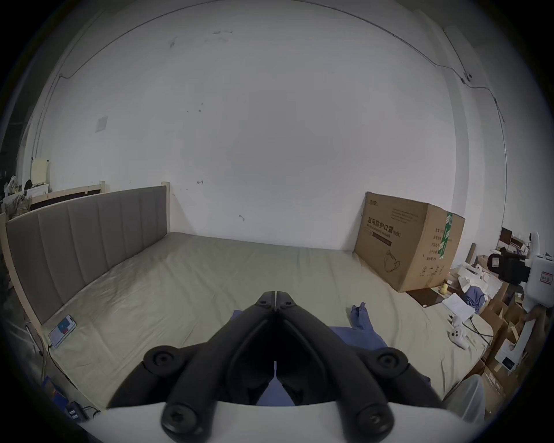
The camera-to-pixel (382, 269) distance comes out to 87.0 cm.
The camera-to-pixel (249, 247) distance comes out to 107.3 cm.
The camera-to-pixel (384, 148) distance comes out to 108.1 cm.
